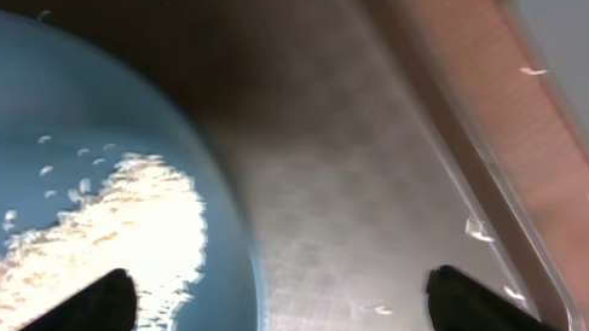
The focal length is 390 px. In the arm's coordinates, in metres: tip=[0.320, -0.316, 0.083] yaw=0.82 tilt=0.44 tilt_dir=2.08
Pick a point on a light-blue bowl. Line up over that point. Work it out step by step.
Light-blue bowl: pixel (0, 82)
Going straight down, the gripper lands at: (249, 214)
Error right in the picture ~ -0.107 m
Error up in the picture ~ 0.059 m
Picture right, in the arm's axes = (cos(yaw), sin(yaw)) = (cos(0.82), sin(0.82)) = (0.682, 0.731)
Picture up, in the arm's axes = (-sin(yaw), cos(yaw)) = (-0.731, 0.682)
Move = error right * picture right + error up * picture up = -0.107 * (0.682, 0.731) + 0.059 * (-0.731, 0.682) = (-0.116, -0.038) m
New position = tip + move = (0.320, -0.316) + (-0.116, -0.038) = (0.204, -0.354) m
Length of the move = sqrt((-0.116)**2 + (-0.038)**2) = 0.122 m
Lined up to begin with (within 0.02 m)? 0.122 >= 0.02, so no
